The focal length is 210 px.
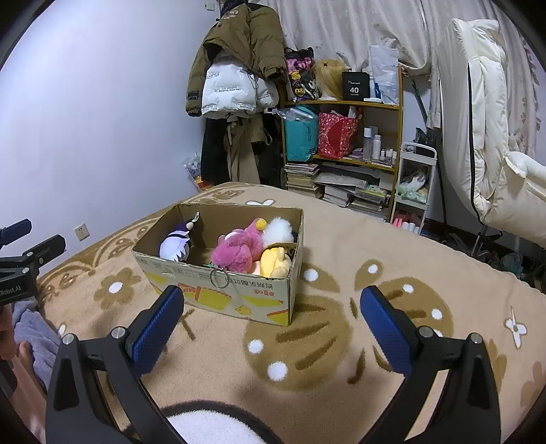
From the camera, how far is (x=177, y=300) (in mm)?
94

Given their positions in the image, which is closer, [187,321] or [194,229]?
[187,321]

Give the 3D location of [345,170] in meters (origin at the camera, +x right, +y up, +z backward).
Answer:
(0.425, 0.325, -1.145)

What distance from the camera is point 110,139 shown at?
35.50 inches

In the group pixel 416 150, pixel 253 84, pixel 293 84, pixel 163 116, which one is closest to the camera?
pixel 416 150

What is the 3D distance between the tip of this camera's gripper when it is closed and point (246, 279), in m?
0.11

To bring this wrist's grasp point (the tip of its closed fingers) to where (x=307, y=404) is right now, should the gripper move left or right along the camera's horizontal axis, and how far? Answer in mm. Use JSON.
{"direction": "right", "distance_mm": 40}

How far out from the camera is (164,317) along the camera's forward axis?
0.263ft

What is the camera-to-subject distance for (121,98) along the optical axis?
0.84m

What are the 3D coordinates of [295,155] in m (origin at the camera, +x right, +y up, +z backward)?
(0.134, 0.412, -1.179)

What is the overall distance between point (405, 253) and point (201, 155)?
1373 millimetres

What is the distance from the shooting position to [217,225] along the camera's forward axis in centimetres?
38.5

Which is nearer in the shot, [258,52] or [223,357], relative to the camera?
[223,357]

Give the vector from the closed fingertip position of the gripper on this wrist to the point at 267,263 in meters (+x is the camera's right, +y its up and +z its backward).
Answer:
(-0.008, -0.011, -0.145)

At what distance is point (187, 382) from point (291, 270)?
0.21 metres

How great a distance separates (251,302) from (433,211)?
1.35 meters

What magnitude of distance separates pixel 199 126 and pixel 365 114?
3.637 feet

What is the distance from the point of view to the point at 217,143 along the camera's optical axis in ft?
3.92

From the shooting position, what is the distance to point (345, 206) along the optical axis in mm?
1197

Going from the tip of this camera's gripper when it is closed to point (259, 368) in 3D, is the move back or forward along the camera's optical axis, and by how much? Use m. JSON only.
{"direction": "forward", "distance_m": 0.099}

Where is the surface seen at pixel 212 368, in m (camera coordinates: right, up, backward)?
(-0.080, -0.188, -0.227)

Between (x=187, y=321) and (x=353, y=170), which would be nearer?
(x=187, y=321)

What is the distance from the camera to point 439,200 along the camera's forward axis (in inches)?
39.66

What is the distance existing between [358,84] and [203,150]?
1003 millimetres

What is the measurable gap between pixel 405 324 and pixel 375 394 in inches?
8.23

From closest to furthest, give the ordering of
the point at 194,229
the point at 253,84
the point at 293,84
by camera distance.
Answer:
1. the point at 194,229
2. the point at 253,84
3. the point at 293,84

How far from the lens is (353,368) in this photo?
21.1 cm
